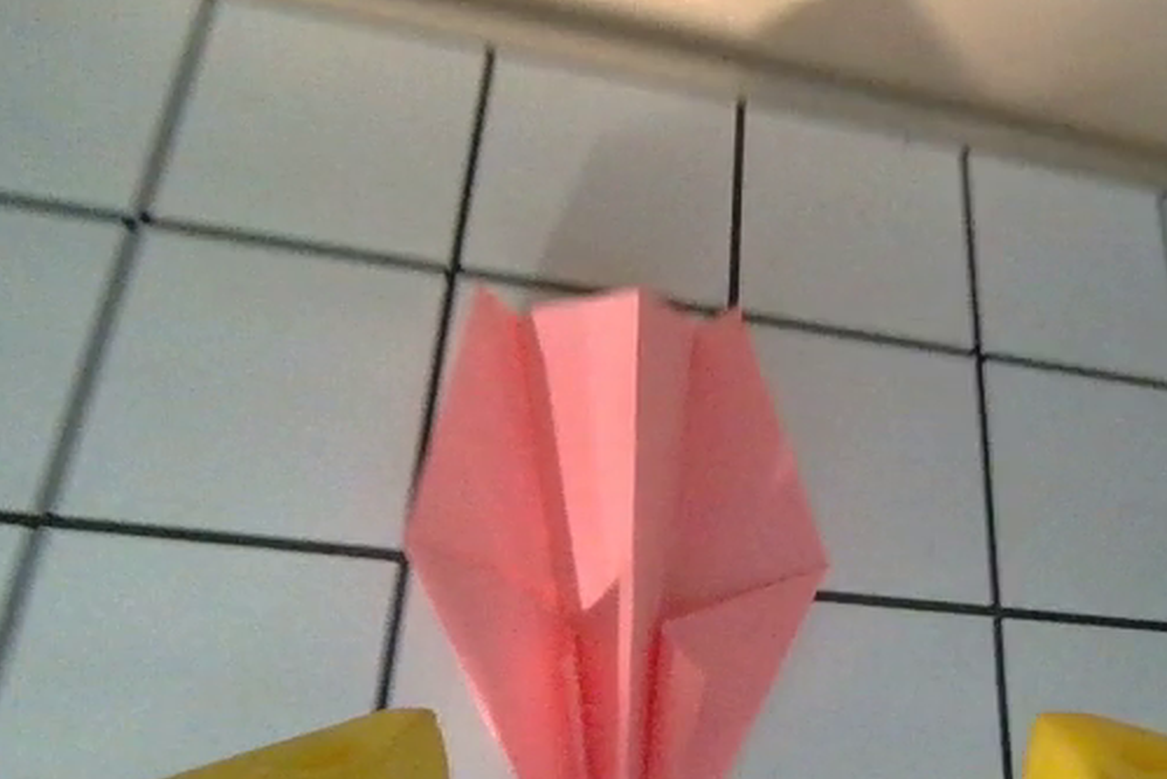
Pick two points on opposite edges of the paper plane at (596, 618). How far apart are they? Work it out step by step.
Physical size ≈ 11.6 cm
Opposite edges: (464, 667), (817, 537)
Size in pixels = √((817 − 464)² + (667 − 537)²) = 376 px
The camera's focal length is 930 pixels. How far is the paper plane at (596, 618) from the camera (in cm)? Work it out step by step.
Distance from the camera = focal length × physical size ÷ size in pixels = 930 × 11.6 ÷ 376 = 28.7 cm
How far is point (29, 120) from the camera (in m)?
0.30
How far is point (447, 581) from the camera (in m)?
0.25
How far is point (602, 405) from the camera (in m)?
0.27
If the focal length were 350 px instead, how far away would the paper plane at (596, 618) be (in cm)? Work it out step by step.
Distance from the camera = focal length × physical size ÷ size in pixels = 350 × 11.6 ÷ 376 = 10.8 cm
